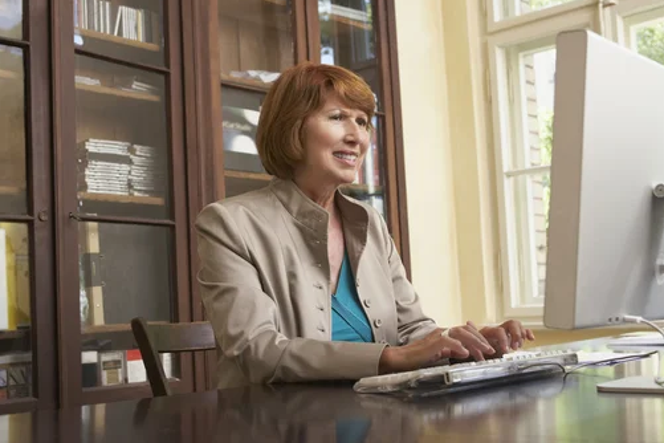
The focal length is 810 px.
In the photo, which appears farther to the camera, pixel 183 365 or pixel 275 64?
pixel 275 64

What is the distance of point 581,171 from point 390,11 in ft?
8.50

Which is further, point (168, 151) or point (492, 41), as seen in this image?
point (492, 41)

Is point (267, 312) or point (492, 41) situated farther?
point (492, 41)

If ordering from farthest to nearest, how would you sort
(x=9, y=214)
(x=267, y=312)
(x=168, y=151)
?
(x=168, y=151)
(x=9, y=214)
(x=267, y=312)

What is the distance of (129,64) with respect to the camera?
2.42m

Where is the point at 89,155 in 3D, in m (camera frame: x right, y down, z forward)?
(-0.69, -0.19, 2.28)

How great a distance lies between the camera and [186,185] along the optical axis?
2482mm

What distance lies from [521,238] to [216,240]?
264 cm

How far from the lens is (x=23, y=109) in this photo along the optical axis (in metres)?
2.13

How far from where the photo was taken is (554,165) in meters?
0.87

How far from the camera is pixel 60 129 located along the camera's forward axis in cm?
218

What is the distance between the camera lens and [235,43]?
108 inches

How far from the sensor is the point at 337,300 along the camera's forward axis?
162 cm

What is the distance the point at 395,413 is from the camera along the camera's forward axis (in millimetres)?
811

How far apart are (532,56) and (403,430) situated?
3.52 meters

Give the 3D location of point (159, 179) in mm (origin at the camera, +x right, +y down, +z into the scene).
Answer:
(-526, -127, 2455)

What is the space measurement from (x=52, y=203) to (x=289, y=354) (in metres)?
1.14

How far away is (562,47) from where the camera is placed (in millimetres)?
877

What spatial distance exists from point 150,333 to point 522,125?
289 cm

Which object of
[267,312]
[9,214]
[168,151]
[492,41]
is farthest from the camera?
[492,41]

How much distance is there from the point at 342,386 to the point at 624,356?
19.8 inches

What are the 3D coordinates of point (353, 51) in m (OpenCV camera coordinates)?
(0.08, -0.67, 3.20)
